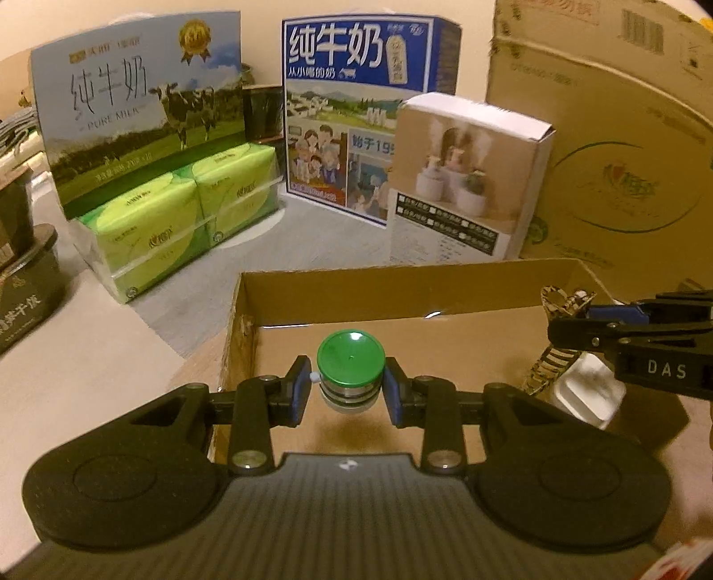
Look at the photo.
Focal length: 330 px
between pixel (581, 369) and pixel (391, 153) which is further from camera Pixel (391, 153).
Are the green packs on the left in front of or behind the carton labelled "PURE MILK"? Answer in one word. Front
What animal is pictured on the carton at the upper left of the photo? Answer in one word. Cow
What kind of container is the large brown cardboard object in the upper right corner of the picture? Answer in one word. Box
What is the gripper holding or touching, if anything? The gripper is holding a small round object with a green top between its two jaws.
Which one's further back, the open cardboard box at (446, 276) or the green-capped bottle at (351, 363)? The open cardboard box.
